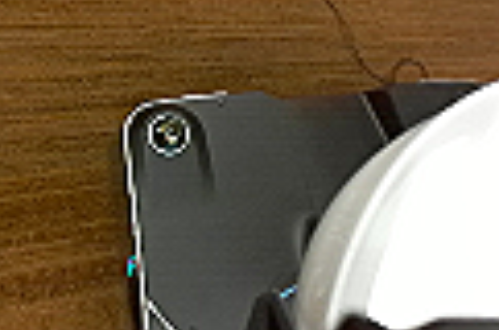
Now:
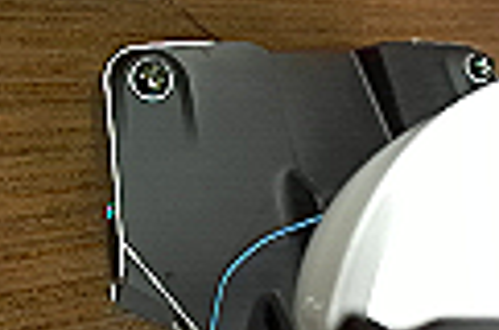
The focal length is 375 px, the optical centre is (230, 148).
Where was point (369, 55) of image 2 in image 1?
[377, 96]
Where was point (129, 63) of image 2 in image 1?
[146, 121]
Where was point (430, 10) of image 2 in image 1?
[435, 49]
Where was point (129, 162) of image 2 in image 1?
[150, 219]
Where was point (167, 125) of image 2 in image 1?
[184, 178]
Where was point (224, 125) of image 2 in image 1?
[241, 175]
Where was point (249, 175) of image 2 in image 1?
[268, 224]
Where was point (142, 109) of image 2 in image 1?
[159, 163]
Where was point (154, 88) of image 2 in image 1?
[171, 142]
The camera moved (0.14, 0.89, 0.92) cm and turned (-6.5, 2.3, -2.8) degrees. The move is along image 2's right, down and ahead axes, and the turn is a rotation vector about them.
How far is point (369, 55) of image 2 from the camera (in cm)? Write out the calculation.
In image 1: (377, 96)
Lens distortion: small
Corrected for the turn = (377, 96) rotated by (6.5, -2.3, 2.8) degrees = (366, 60)
Disparity in y = 60 - 55 = 5 px, too small to triangulate
Depth by eye ≈ 61.9 cm
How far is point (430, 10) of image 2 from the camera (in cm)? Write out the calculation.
In image 1: (435, 49)
Lens distortion: small
Corrected for the turn = (435, 49) rotated by (6.5, -2.3, 2.8) degrees = (428, 15)
Disparity in y = 15 - 10 = 5 px, too small to triangulate
Depth by eye ≈ 92.6 cm
